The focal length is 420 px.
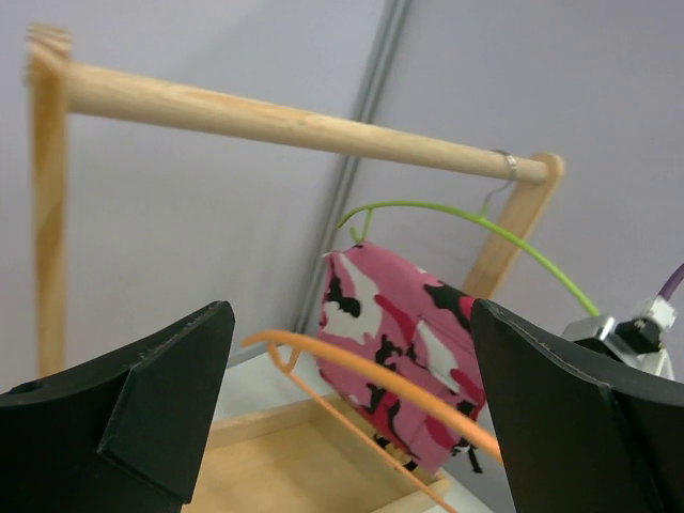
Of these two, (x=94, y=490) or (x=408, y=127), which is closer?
(x=94, y=490)

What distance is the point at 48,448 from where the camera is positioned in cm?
6.2

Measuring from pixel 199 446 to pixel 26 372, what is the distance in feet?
1.942

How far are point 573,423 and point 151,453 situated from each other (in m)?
0.088

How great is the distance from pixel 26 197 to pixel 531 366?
0.541m

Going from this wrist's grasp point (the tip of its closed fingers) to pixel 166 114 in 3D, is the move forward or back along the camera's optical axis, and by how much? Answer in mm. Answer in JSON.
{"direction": "forward", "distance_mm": 112}

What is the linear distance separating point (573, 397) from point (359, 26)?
755 mm

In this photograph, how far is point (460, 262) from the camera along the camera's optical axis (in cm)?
73.9

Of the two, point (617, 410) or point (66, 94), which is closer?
point (617, 410)

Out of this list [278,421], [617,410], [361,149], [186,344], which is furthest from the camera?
[278,421]

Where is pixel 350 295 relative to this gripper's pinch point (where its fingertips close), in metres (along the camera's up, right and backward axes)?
(-0.038, 0.003, -0.470)

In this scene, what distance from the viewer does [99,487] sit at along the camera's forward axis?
0.075m

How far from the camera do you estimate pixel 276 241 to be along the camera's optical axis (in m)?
0.816

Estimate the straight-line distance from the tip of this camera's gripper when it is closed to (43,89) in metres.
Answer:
0.201

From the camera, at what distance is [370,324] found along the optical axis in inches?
23.55

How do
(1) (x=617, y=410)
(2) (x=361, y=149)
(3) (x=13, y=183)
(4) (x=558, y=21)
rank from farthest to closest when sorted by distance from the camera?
(4) (x=558, y=21), (3) (x=13, y=183), (2) (x=361, y=149), (1) (x=617, y=410)

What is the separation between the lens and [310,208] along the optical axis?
846 mm

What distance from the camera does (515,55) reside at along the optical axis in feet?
2.075

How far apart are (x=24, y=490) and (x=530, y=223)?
556 millimetres

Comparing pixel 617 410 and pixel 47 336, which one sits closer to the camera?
pixel 617 410

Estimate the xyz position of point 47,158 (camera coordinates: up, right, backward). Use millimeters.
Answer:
(56, -169, -233)

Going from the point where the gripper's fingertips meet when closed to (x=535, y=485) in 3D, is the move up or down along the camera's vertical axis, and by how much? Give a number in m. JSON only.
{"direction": "down", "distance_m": 0.034}

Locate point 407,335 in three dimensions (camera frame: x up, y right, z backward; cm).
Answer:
(-10.1, 7.8, -54.3)

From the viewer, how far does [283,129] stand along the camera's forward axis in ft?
1.001

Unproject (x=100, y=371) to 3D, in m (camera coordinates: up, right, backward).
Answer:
(-0.023, -0.050, -0.084)

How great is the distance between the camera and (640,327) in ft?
0.902

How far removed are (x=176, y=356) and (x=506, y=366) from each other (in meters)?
0.087
